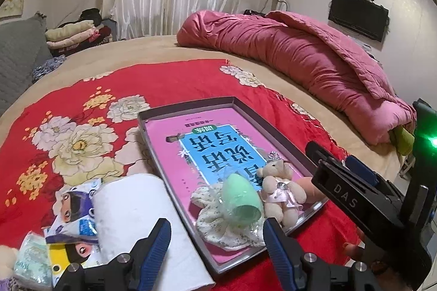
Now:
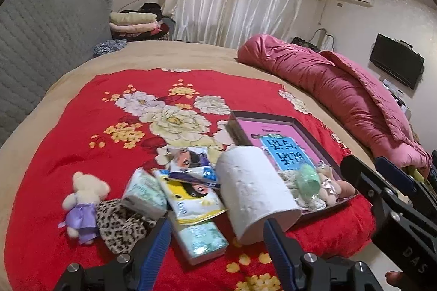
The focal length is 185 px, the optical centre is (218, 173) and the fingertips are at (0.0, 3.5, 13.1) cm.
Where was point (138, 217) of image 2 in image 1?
out of view
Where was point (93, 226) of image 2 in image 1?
out of view
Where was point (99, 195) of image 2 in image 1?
[11, 266]
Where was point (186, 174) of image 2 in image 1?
[62, 236]
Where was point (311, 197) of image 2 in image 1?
[247, 229]
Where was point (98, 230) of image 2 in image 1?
out of view
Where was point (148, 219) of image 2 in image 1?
out of view
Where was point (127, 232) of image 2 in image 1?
out of view
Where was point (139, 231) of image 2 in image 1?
out of view
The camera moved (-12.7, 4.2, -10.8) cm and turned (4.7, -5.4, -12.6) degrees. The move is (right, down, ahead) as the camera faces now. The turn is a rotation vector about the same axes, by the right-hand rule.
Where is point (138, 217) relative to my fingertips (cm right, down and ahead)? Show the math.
In image 1: out of view, so can't triangulate
Estimated depth ≈ 20.7 cm
Right of the camera ≈ -9.9 cm
Down from the camera ≈ 5.4 cm
Offset = (right, down, depth) − fingertips = (-9.9, 5.4, 20.7) − (0.0, 3.5, 13.1) = (-9.9, 1.9, 7.6) cm
Between the fingers? no
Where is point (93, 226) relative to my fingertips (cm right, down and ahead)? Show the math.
In image 1: out of view, so can't triangulate
Estimated depth ≈ 18.3 cm
Right of the camera ≈ -15.4 cm
Down from the camera ≈ 6.6 cm
Offset = (right, down, depth) − fingertips = (-15.4, 6.6, 18.3) − (0.0, 3.5, 13.1) = (-15.4, 3.1, 5.2) cm
Between the fingers? no
